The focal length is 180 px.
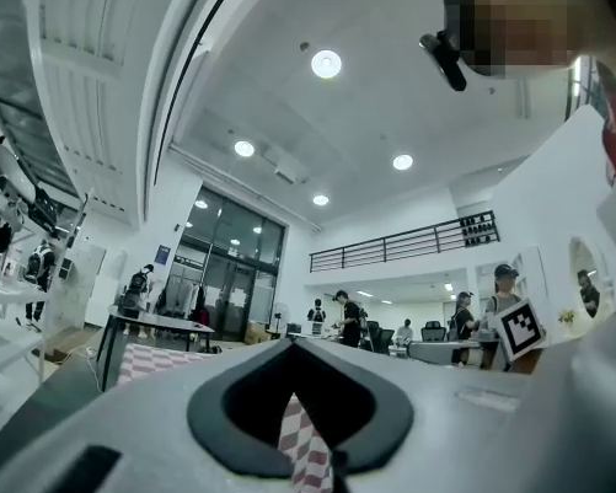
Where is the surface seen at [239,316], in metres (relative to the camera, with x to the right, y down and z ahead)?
(-2.125, 2.209, 5.323)

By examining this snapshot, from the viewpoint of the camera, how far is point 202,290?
4323mm

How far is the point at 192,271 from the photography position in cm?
456.4

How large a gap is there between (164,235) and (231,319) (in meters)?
3.116

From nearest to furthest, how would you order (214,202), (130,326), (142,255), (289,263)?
1. (130,326)
2. (142,255)
3. (214,202)
4. (289,263)

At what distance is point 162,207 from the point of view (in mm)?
4076

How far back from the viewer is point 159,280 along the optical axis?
366.4 centimetres

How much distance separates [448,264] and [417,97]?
13.165ft

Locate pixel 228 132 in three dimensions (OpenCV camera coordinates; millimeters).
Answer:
(-2184, -3267, 4472)

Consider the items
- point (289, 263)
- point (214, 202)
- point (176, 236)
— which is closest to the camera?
point (176, 236)

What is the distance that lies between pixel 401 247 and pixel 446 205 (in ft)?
5.951

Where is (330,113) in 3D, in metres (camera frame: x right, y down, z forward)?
(0.592, -3.195, 3.955)

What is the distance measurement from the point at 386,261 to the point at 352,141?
11.493ft

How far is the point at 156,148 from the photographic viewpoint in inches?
70.75

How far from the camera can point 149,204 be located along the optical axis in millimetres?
3061

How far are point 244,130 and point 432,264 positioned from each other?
621.9 centimetres

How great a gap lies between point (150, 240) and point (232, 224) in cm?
267.5

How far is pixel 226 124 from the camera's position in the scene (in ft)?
14.032

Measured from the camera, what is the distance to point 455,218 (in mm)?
4442

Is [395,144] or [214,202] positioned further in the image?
[214,202]

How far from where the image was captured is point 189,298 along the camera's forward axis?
159.07 inches

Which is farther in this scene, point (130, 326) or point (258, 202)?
point (258, 202)
